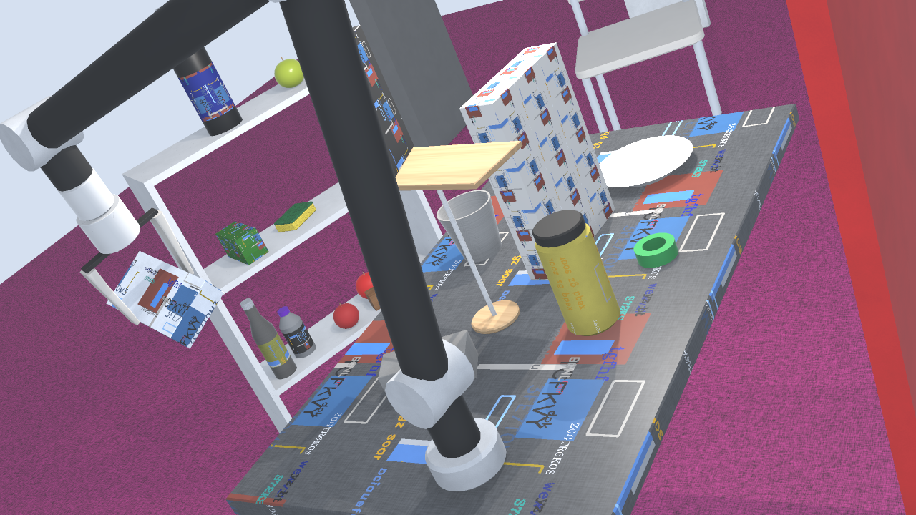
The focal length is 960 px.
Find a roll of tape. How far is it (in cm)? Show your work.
Position in the image: (655, 249)
Edge pixels: (636, 256), (676, 243)
Apparent size = sqrt((676 - 636)**2 + (256 - 243)**2) = 42 px
Actual size ~ 5.3 cm
Distance from the camera = focal length * actual size / apparent size = 960 * 5.3 / 42 = 121.1 cm
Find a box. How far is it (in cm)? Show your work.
Position in the image: (167, 298)
Edge pixels: (149, 327), (180, 269)
Apparent size = sqrt((180 - 149)**2 + (327 - 269)**2) = 66 px
Actual size ~ 8.6 cm
Distance from the camera = focal length * actual size / apparent size = 960 * 8.6 / 66 = 125.1 cm
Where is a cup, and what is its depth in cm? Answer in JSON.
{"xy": [473, 224], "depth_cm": 141.8}
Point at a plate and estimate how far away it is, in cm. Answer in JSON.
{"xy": [645, 161], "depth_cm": 152.4}
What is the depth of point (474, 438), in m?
1.021
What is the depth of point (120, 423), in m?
3.373
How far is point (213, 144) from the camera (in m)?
2.247
